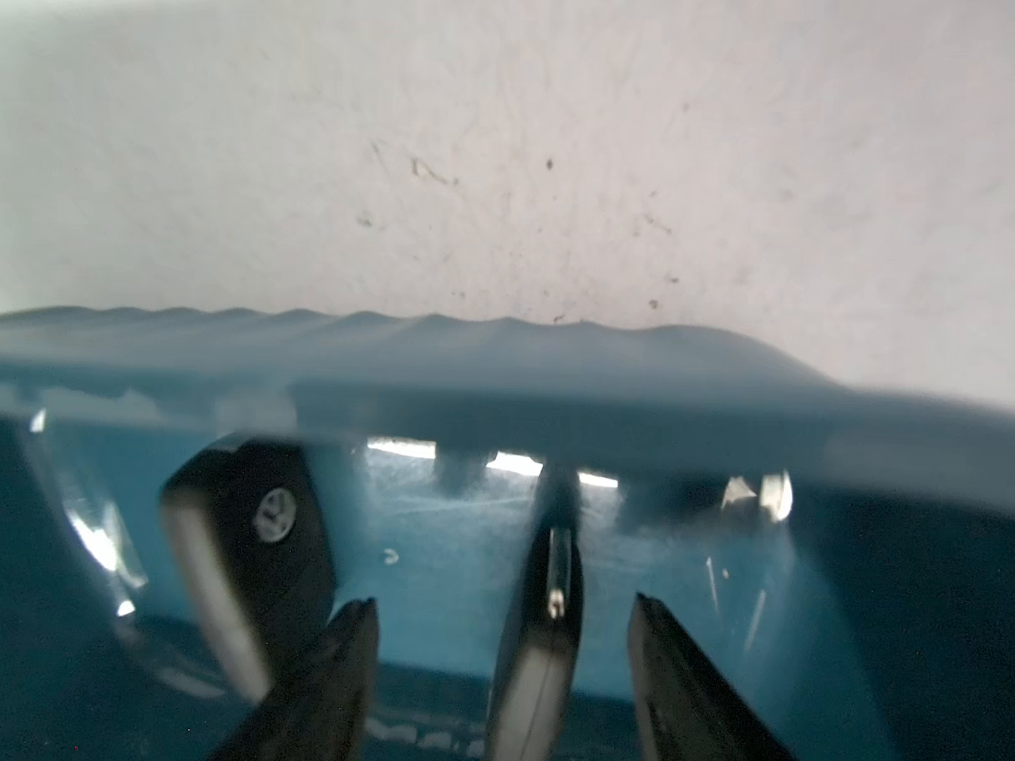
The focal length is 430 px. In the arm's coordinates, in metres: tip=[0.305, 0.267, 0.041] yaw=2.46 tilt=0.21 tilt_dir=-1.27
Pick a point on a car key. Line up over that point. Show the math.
Car key: pixel (546, 593)
Spot straight below the gripper: (509, 623)
Offset right in the image ~ 0.008 m
Offset up in the image ~ 0.009 m
Image right, in the arm's axes = (cos(yaw), sin(yaw)) = (cos(2.46), sin(2.46)) = (-0.777, 0.630)
Image up, in the arm's axes = (-sin(yaw), cos(yaw)) = (-0.630, -0.777)
Move = offset right * image right + offset up * image up = 0.008 * (-0.777, 0.630) + 0.009 * (-0.630, -0.777) = (-0.012, -0.002) m
New position = tip + move = (0.305, 0.267) + (-0.012, -0.002) = (0.293, 0.265) m
Length of the move = sqrt((-0.012)**2 + (-0.002)**2) = 0.012 m
Lined up to begin with (within 0.02 m)? 0.012 < 0.02, so yes
